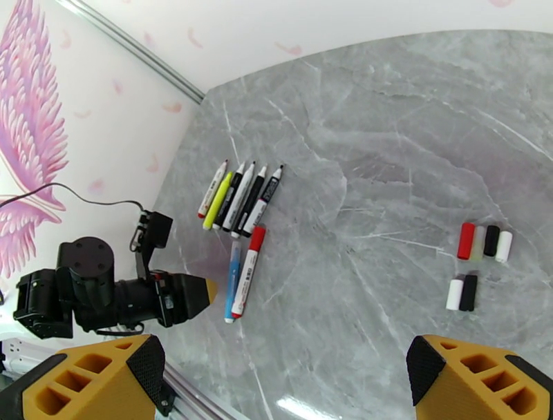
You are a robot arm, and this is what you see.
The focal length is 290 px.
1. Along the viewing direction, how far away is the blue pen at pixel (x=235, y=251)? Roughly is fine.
Around 472mm.
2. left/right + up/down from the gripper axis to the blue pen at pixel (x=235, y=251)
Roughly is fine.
Left by 81mm / down by 189mm.
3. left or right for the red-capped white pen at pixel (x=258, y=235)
Left.
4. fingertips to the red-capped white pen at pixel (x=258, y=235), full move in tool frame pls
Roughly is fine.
Left by 41mm / down by 154mm / forward by 327mm.
